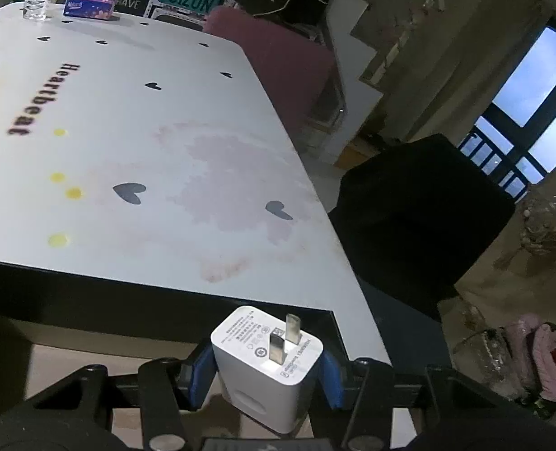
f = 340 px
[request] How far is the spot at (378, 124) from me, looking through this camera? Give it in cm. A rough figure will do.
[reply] It's roughly 252 centimetres from the lens.
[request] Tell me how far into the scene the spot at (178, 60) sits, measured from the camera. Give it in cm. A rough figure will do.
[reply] I'd estimate 55 centimetres.
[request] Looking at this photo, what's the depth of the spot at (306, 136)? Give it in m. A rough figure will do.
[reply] Maybe 2.20 metres.
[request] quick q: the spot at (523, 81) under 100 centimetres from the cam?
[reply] no
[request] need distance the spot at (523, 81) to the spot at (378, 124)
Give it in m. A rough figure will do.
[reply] Close to 1.28 metres.
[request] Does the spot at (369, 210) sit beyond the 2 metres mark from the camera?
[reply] no
